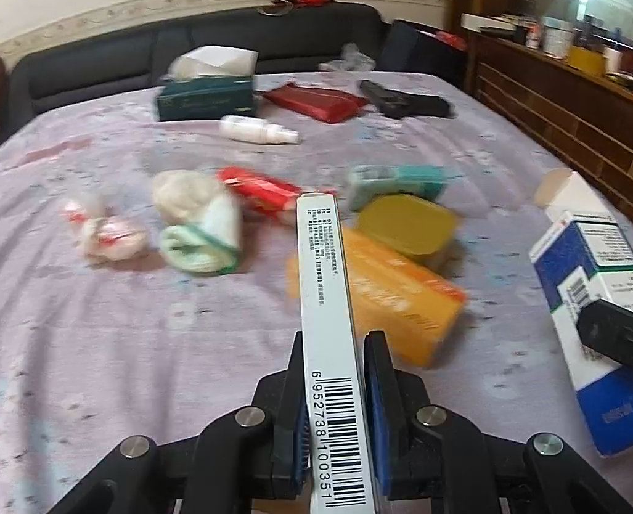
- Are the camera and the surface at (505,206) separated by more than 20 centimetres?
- yep
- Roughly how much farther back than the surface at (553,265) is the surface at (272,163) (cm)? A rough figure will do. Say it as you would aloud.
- twenty-four centimetres
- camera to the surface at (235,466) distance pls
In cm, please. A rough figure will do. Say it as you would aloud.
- six centimetres
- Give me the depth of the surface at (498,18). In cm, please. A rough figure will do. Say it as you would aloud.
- ninety-nine centimetres
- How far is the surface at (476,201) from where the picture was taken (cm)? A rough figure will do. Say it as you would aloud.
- thirty-three centimetres
